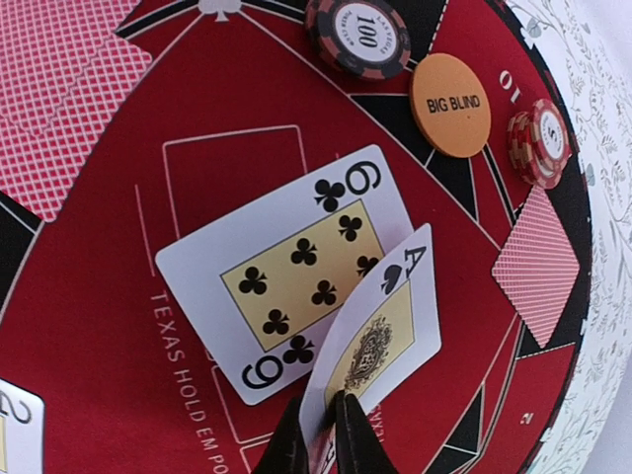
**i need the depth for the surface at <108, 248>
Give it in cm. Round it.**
9 centimeters.

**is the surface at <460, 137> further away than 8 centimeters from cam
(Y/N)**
Y.

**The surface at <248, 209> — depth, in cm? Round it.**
11 centimeters.

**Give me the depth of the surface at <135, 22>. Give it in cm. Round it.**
9 centimeters.

